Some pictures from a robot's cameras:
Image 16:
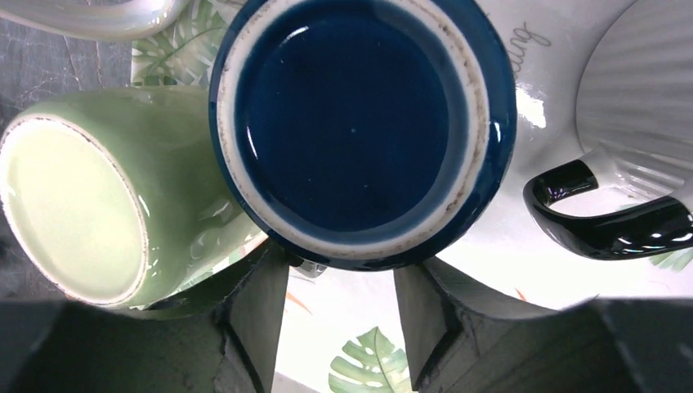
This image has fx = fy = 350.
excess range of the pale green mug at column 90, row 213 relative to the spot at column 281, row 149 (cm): 2.4
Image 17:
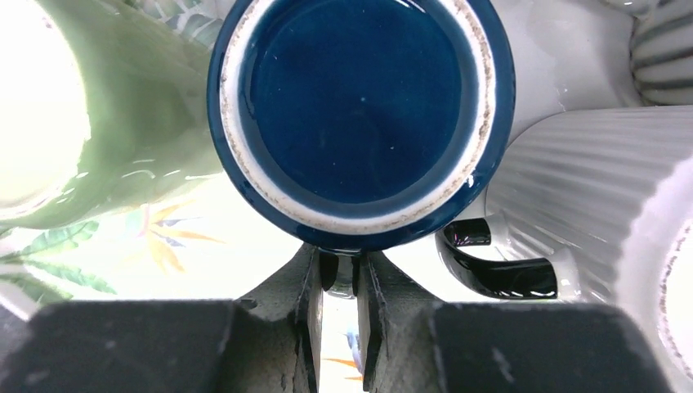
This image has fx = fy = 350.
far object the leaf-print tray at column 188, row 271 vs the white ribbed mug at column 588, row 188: leaf-print tray
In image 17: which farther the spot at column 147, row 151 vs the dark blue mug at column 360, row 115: spot at column 147, row 151
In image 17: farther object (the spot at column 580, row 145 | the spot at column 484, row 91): spot at column 580, row 145
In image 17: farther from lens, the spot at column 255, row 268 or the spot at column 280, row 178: spot at column 255, row 268
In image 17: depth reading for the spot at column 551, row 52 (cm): 16.6
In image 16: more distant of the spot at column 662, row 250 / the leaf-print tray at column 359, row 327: leaf-print tray at column 359, row 327
